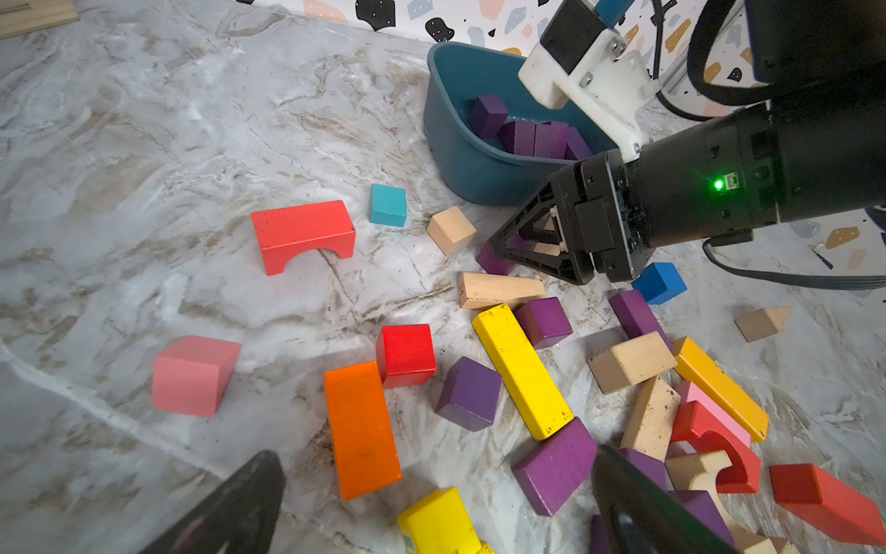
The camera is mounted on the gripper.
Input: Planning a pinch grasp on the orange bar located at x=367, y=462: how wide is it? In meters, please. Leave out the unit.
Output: 0.028
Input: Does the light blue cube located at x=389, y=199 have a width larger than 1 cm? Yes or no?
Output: yes
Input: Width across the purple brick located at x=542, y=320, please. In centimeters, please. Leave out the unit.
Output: 3.3
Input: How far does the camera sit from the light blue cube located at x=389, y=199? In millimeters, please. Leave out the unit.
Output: 251
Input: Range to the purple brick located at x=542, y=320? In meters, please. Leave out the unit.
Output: 0.224
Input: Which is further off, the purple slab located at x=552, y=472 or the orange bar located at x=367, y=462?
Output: purple slab
